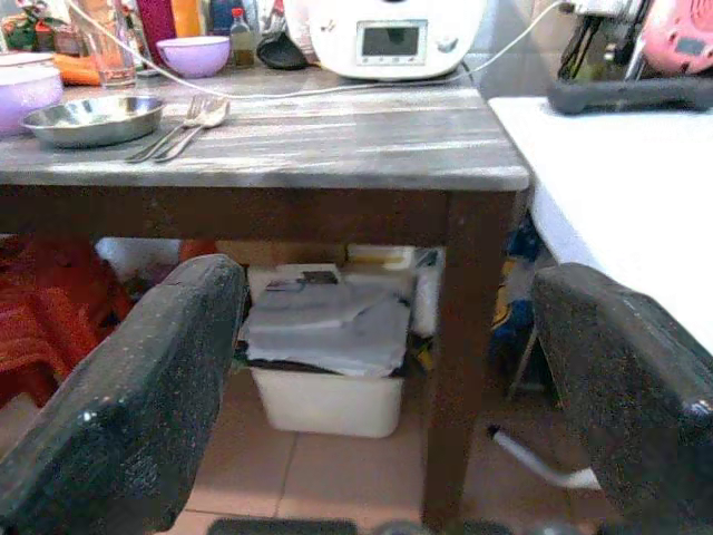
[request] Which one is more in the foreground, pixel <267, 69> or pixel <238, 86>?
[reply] pixel <238, 86>
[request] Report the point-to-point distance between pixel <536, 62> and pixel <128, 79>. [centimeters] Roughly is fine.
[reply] 83
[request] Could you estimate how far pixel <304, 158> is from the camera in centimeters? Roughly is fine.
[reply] 46
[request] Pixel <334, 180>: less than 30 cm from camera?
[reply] no
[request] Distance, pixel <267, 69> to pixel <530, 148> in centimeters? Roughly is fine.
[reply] 68
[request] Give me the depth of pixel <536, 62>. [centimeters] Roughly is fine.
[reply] 98
